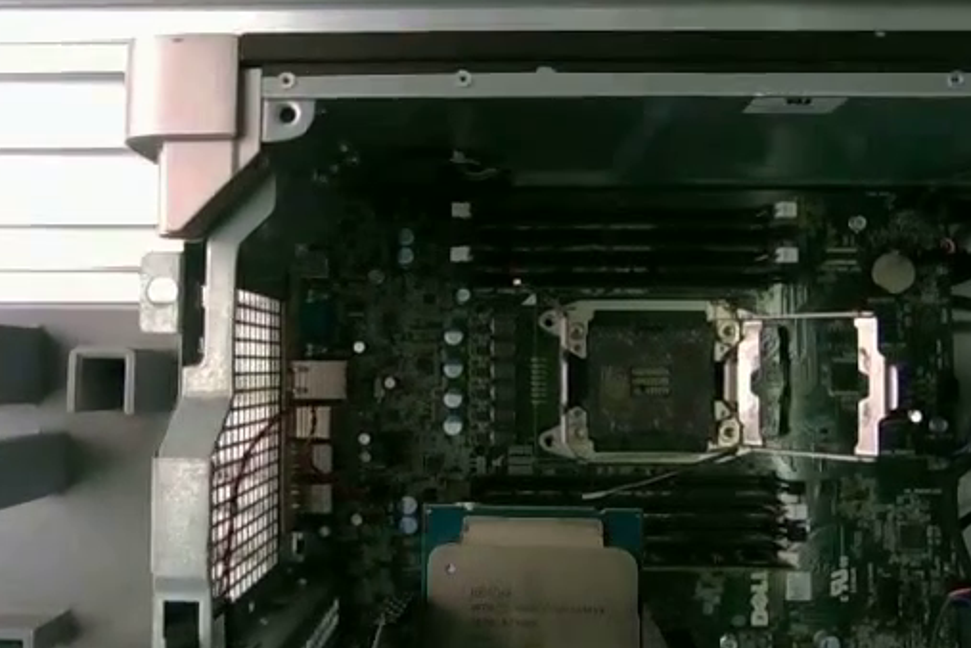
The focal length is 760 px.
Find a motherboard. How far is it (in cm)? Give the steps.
Location: (717, 365)
Endpoints: (295, 434), (946, 454)
Apparent size = √((946 - 295)² + (454 - 434)²) = 651 px
Actual size ≈ 29.7 cm
Distance = focal length × actual size / apparent size = 760 × 29.7 / 651 = 34.7 cm
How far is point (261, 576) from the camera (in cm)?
29.6
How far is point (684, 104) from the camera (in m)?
0.245
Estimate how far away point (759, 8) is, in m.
0.383
